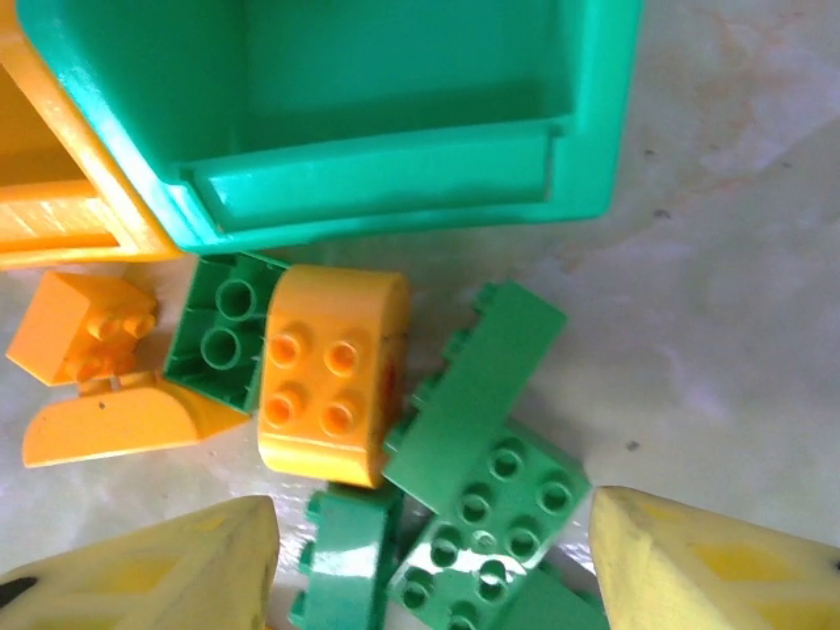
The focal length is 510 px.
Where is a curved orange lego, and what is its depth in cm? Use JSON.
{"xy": [150, 414], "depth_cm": 15.3}
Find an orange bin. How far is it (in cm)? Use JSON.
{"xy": [71, 209], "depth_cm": 14.4}
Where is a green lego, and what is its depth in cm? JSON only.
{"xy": [214, 357], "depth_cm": 16.0}
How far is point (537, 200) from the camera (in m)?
0.13
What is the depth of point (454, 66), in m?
0.16
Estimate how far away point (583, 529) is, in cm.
16.1
